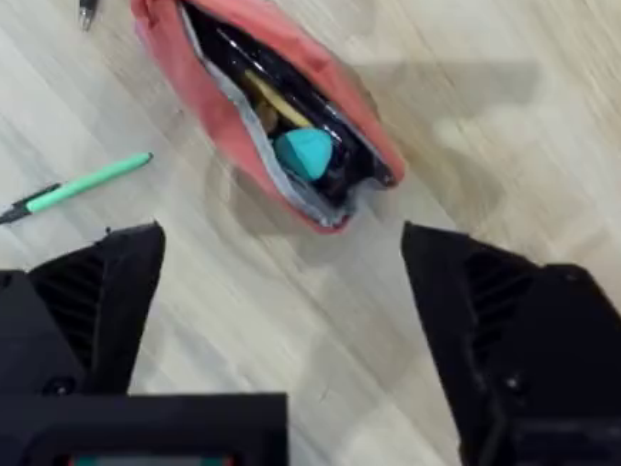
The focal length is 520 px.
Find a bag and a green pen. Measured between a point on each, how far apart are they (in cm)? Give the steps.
Bag: pixel (265, 87), depth ≈ 37.6 cm
Green pen: pixel (50, 195), depth ≈ 42.8 cm
Gap across the image ≈ 19.4 cm
Depth gap = 42.8 − 37.6 = 5.2 cm
Distance = √(gap across the image² + depth gap²) = √(19.4² + 5.2²) = 20.1 cm
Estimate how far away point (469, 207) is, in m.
0.416
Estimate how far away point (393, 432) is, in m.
0.469
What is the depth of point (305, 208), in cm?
33.2
